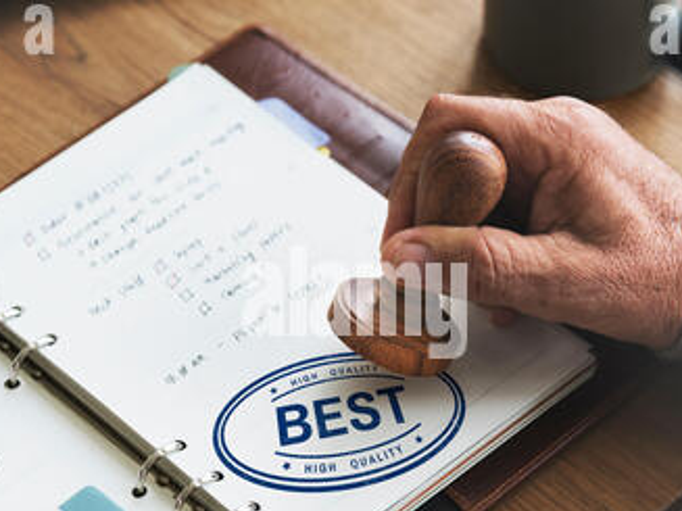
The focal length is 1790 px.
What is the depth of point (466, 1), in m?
0.745
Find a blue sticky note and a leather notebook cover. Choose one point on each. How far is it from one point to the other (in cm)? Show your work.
Blue sticky note: pixel (295, 122), depth ≈ 67.5 cm
Leather notebook cover: pixel (378, 165), depth ≈ 66.5 cm
Offset across the image ≈ 3.6 cm
Depth offset = 67.5 − 66.5 = 1.0 cm
Straight-line distance = √(offset across the image² + depth offset²) = √(3.6² + 1.0²) = 3.7 cm
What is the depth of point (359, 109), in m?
0.684
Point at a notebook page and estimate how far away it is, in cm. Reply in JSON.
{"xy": [224, 324], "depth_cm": 60.8}
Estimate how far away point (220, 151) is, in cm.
65.4
